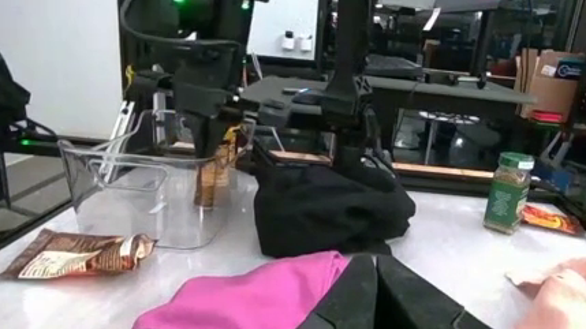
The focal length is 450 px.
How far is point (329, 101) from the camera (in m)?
0.583
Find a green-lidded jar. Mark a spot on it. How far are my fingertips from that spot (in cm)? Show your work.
Where the fingertips would meet: pixel (377, 273), depth ≈ 10.9 cm
Green-lidded jar: pixel (511, 182), depth ≈ 59.0 cm
Ahead = object depth - fingertip depth = 59.0 - 10.9 = 48.1 cm
Right of the fingertips ≈ 22.6 cm
Down from the fingertips ≈ -4.0 cm
Straight-line distance = √(ahead² + right² + down²) = √(48.1² + 22.6² + (-4.0)²) = 53.3 cm
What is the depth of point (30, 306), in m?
0.375
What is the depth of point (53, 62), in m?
2.602
